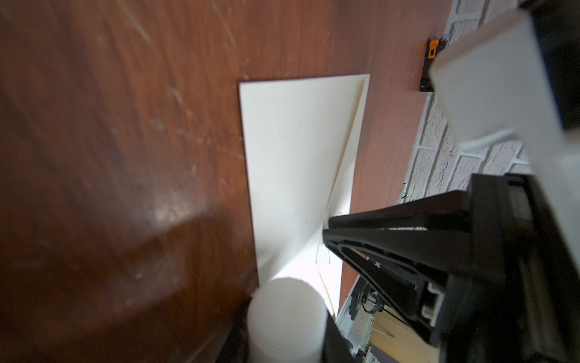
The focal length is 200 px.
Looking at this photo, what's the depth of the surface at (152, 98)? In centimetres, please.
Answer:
4.3 cm
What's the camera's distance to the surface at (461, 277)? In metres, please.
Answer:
0.080 m
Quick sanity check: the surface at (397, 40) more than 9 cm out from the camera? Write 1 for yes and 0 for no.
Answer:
1
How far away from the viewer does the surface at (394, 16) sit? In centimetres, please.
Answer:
15.1 cm
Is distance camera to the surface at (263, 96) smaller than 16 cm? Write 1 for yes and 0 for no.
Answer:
1
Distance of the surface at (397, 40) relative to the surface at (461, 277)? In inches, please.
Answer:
7.0 in
